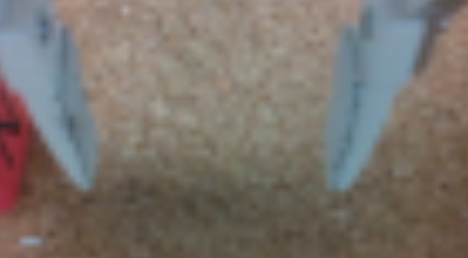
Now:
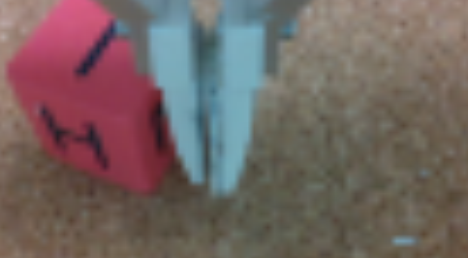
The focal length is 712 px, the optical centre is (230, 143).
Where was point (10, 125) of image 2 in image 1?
out of view
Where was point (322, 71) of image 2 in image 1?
out of view
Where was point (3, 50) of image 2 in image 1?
out of view
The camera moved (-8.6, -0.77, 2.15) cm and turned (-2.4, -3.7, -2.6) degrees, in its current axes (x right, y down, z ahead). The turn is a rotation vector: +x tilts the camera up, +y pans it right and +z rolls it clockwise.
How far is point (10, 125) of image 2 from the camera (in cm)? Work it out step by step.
In image 1: out of view, so can't triangulate
Depth by eye ~ 20.1 cm
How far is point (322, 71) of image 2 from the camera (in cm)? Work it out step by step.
In image 1: out of view, so can't triangulate
Depth by eye ~ 20.8 cm
